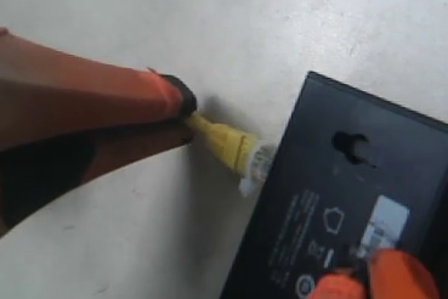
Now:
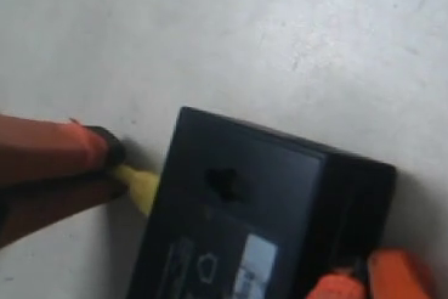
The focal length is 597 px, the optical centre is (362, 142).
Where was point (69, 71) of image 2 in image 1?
[136, 44]
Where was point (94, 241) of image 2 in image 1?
[160, 197]
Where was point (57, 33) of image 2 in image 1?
[123, 9]
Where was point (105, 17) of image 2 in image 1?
out of view
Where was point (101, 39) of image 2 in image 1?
[167, 17]
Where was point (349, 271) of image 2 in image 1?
on the gripper
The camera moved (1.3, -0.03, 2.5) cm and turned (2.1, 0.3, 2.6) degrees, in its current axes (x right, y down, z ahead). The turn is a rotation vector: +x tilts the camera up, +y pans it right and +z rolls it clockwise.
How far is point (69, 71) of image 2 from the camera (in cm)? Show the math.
Same point in image 1: (136, 44)
Lens distortion: small
With the camera's turn undone = (136, 44) rotated by (-2.1, -0.3, -2.6) degrees = (130, 77)
Shift in x = 130 - 69 = 61 px
Pixels from centre = 130 - 362 = -232 px
Depth = (focal length * move right - pixels from centre * move ahead) / shift = (597 * 1.3 - (-232) * 2.5) / 61 = (776.1 - (-580)) / 61 = 1356.1 / 61 = 22.2 cm
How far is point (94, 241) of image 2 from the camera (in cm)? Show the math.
Same point in image 1: (160, 197)
Lens distortion: small
With the camera's turn undone = (160, 197) rotated by (-2.1, -0.3, -2.6) degrees = (159, 229)
Shift in x = 159 - 94 = 65 px
Pixels from centre = 159 - 362 = -203 px
Depth = (focal length * move right - pixels from centre * move ahead) / shift = (597 * 1.3 - (-203) * 2.5) / 65 = (776.1 - (-507.5)) / 65 = 1283.6 / 65 = 19.7 cm
